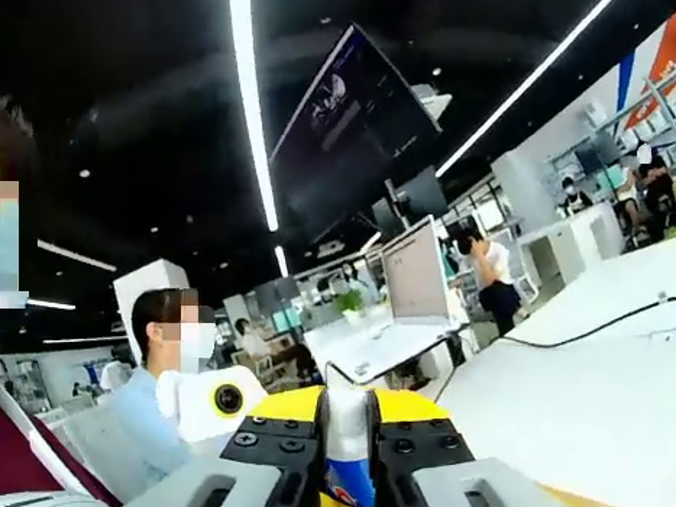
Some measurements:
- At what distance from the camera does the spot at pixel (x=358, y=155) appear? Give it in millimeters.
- It's about 786 millimeters away.
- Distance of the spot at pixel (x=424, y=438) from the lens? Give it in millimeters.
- About 73 millimeters from the camera.
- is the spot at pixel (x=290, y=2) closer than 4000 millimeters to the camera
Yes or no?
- yes
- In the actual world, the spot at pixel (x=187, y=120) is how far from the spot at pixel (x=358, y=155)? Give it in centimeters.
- About 245.3 centimeters.
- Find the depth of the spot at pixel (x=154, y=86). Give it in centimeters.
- Depth: 194.9 centimeters.
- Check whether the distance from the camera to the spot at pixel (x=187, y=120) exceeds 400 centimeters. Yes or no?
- no
